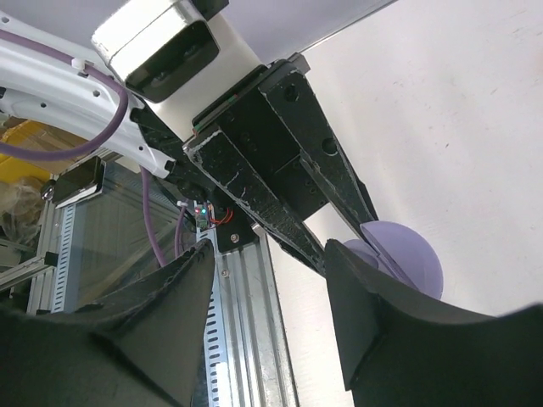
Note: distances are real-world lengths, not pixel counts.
1. The point at (334, 25) to the point at (298, 75), how far?
~60.6 cm
2. The point at (298, 77) to the point at (11, 242), how far?
~263.7 cm
3. The point at (273, 68) to the point at (283, 317), how far?
~35.1 cm
4. For this image, is the camera closer to the point at (273, 68) or not, when compared with the point at (334, 25)?
Yes
5. how far away is the point at (298, 75) from the camera in this shot
~15.3 cm
6. Okay, the point at (298, 77) versus the point at (283, 317): which one's closer to the camera?
The point at (298, 77)
